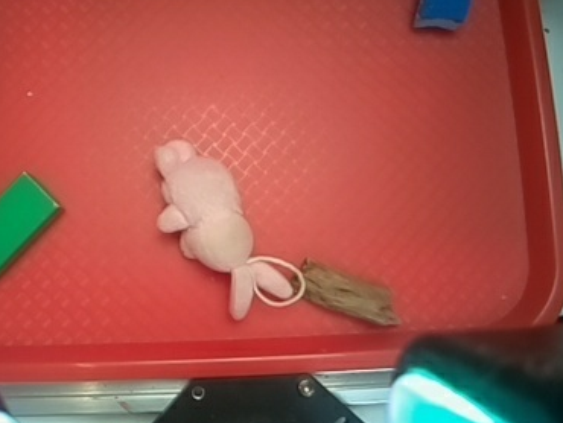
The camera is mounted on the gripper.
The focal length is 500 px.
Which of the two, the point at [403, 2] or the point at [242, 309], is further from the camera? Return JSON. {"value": "point at [403, 2]"}
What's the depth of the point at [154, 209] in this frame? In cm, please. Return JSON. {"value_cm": 29.0}
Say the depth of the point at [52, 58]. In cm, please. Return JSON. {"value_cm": 29.2}
